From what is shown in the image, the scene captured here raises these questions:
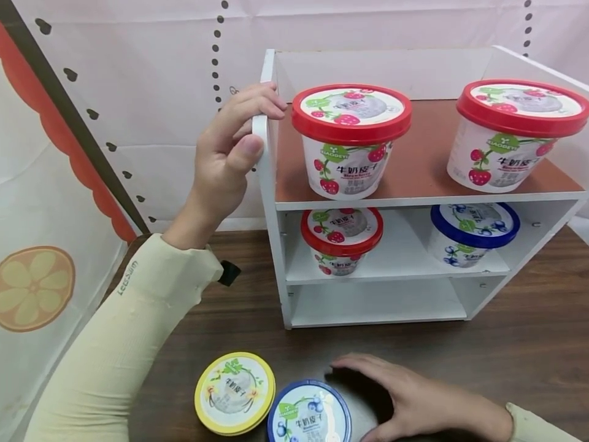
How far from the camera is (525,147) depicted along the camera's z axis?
0.233 m

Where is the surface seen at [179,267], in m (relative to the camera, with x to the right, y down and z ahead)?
(-0.107, 0.048, 0.284)

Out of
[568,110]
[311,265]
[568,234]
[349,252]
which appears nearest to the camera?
[568,110]

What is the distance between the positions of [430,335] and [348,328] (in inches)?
5.29

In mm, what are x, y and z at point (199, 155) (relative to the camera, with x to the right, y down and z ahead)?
(-84, -64, 269)

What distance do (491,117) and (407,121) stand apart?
70 mm

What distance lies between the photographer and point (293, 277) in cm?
39.4

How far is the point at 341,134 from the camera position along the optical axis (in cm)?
21.9

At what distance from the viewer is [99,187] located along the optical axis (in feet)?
1.873

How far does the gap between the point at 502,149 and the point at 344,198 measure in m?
0.140

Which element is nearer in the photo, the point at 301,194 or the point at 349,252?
the point at 301,194

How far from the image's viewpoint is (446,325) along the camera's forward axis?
0.495 meters

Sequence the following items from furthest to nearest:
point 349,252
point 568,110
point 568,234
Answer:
point 568,234
point 349,252
point 568,110

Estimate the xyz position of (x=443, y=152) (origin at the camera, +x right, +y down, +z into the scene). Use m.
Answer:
(0.169, -0.086, 0.331)

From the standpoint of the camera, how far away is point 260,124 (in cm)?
23.7

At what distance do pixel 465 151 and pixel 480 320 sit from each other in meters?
0.379

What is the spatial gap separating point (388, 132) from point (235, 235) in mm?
535

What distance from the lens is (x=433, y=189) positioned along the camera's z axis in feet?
0.941

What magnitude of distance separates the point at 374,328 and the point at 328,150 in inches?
15.50

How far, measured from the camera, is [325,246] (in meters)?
0.349

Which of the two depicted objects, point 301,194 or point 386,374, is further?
point 386,374

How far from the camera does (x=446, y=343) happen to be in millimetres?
470

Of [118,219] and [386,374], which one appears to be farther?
[118,219]
